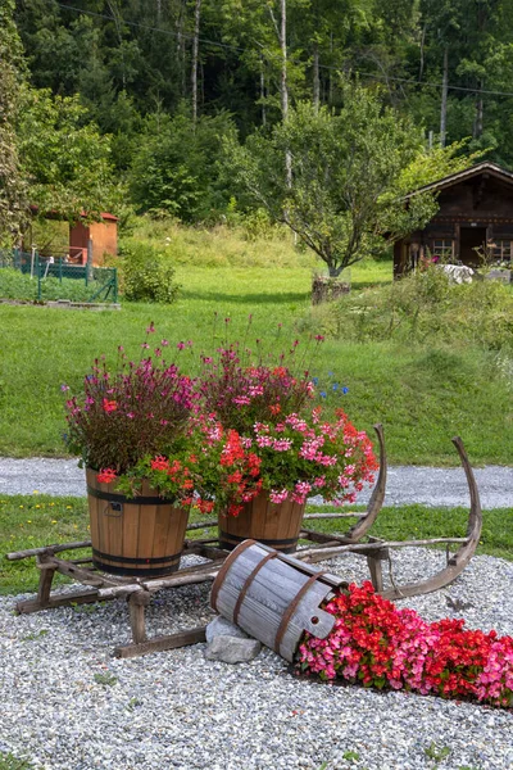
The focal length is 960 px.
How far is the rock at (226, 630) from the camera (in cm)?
533.2
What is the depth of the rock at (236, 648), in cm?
514.1
